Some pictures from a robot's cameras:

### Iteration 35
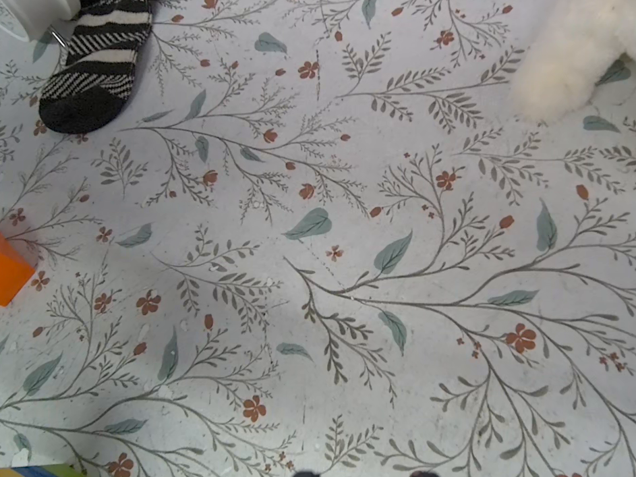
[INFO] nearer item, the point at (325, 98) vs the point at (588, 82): point at (588, 82)
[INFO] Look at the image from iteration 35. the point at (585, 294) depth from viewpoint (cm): 25.2
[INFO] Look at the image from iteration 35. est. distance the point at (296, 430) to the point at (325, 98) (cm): 22.3

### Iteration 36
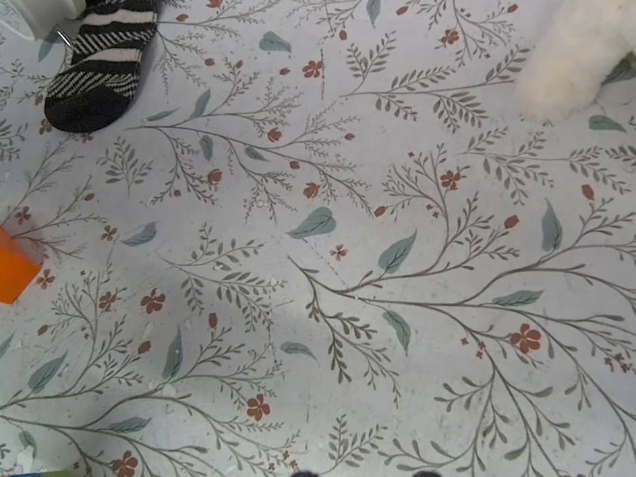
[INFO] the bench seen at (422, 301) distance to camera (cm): 27.7

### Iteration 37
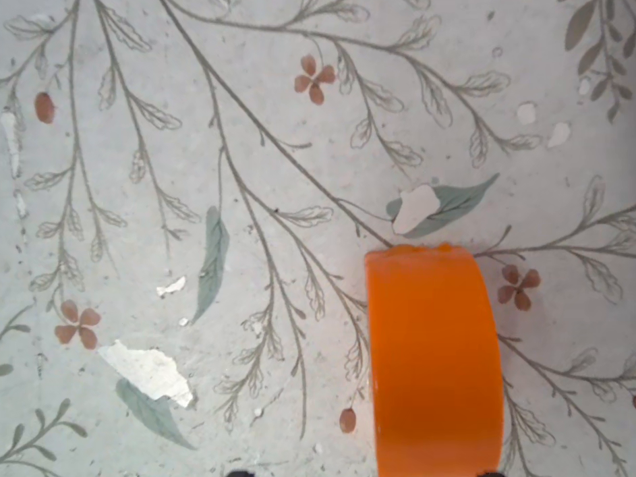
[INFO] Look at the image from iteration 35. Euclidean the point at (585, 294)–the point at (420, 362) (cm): 10.5

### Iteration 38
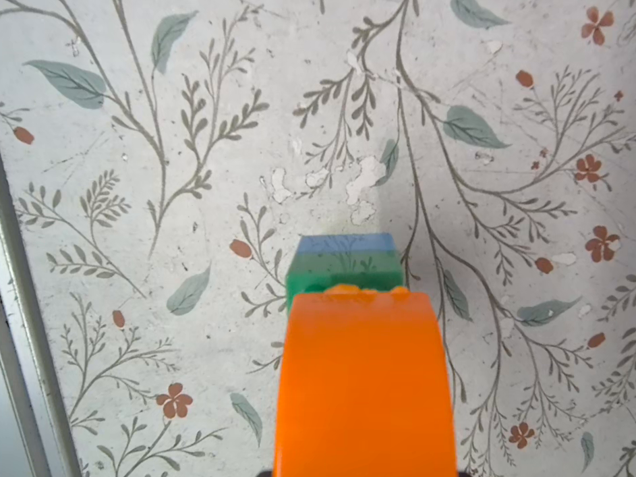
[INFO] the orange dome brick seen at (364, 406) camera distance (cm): 7.9
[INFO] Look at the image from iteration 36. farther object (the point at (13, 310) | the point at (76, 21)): point at (76, 21)
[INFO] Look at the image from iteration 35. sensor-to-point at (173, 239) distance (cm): 34.2
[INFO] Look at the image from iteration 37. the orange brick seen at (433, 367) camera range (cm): 11.0
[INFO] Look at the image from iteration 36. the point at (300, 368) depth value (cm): 28.4
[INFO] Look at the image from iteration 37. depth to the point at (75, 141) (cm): 14.6
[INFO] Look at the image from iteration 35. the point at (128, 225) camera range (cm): 35.8
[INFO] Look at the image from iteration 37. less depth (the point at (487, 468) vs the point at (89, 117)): point at (487, 468)
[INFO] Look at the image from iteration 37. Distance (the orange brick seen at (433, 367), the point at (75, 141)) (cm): 12.2
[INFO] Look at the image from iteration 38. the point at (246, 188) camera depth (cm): 21.6
